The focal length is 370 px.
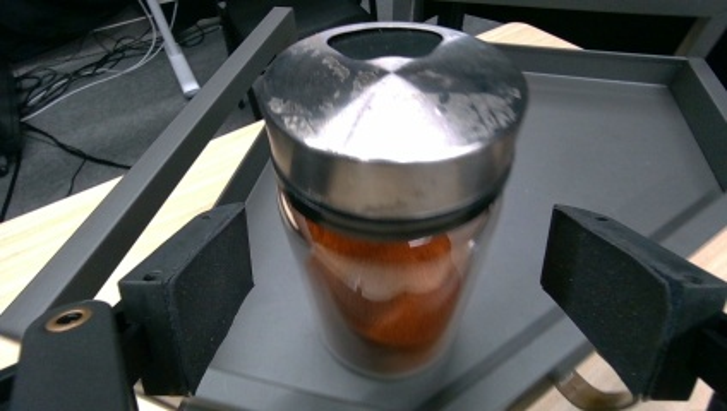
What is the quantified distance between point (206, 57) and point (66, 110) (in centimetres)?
81.3

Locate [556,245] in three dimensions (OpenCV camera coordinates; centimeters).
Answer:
(5.0, 1.0, 9.7)

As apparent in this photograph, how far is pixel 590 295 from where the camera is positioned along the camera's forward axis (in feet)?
0.276

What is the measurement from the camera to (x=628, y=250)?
74mm

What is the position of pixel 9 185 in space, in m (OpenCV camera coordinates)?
(-1.556, -0.089, 1.624)

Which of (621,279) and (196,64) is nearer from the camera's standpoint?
(621,279)

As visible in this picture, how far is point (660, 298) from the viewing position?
0.215 ft

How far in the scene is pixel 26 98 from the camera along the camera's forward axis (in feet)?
6.815

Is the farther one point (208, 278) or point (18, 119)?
point (18, 119)

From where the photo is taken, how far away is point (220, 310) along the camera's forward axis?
0.279 ft

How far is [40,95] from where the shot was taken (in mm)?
2091

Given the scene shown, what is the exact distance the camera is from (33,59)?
2355 millimetres

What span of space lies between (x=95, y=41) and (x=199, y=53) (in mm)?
807

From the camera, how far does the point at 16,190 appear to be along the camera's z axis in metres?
1.603

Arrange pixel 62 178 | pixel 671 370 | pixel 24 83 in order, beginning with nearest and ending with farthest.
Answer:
pixel 671 370 < pixel 62 178 < pixel 24 83

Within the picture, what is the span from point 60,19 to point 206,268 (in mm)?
3031

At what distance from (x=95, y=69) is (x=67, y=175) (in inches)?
38.89
